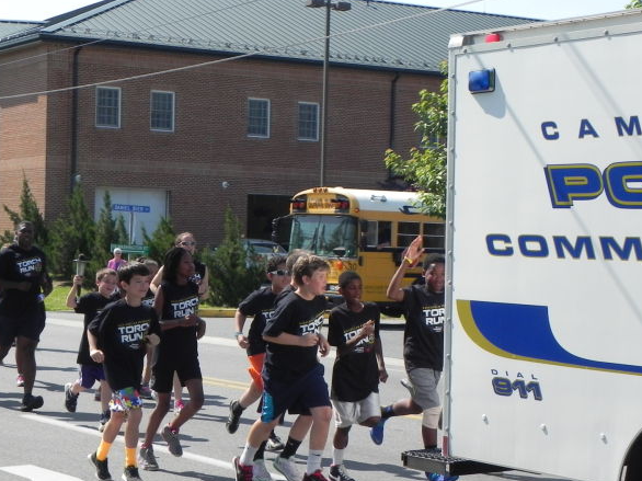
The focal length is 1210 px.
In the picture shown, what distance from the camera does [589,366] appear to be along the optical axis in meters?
6.63

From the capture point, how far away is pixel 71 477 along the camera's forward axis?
30.0 feet

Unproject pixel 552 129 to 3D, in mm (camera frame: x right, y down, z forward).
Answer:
(1315, -628, 6915)

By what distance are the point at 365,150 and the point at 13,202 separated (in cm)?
1380

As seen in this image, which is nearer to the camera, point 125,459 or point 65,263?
point 125,459

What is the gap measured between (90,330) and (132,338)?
33cm

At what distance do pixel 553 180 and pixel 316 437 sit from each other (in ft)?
9.10

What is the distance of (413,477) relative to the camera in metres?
9.56

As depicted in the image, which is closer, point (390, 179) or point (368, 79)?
point (390, 179)

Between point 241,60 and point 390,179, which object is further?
point 241,60

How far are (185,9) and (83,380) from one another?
36.0 m

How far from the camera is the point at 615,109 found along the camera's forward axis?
6568 millimetres

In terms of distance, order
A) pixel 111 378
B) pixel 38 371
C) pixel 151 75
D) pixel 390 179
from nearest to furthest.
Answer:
pixel 111 378 → pixel 38 371 → pixel 390 179 → pixel 151 75

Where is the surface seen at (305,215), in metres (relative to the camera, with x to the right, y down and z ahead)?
(-0.39, -0.61, 29.46)

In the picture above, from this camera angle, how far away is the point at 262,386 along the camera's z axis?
34.3 ft

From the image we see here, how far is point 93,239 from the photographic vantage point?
38115 millimetres

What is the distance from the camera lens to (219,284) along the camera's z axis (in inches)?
1245

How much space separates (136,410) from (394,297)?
208cm

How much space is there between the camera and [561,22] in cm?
692

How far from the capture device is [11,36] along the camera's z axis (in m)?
45.3

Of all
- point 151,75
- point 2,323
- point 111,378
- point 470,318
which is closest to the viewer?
point 470,318

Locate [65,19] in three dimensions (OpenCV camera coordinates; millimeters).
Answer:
(-9952, -8613, 46845)

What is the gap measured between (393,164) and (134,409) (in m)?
19.8
